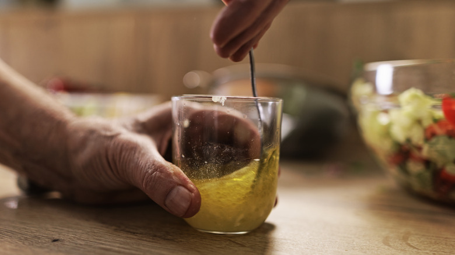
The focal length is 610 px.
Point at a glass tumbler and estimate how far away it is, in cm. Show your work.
Location: (229, 158)
Edges: (220, 96), (240, 233)
Apparent span = √((240 - 220)² + (233 - 96)²) = 138 px
Actual span ≈ 8.6 cm
Distance from the camera = focal length · actual span / apparent span = 610 · 8.6 / 138 = 38.0 cm
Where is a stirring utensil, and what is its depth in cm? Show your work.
Location: (259, 115)
Edges: (251, 48), (254, 187)
Apparent span = √((254 - 251)² + (187 - 48)²) = 139 px
Actual span ≈ 9.0 cm
Distance from the camera = focal length · actual span / apparent span = 610 · 9.0 / 139 = 39.5 cm
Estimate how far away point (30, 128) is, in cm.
46.9
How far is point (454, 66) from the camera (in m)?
0.450
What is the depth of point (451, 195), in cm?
48.0
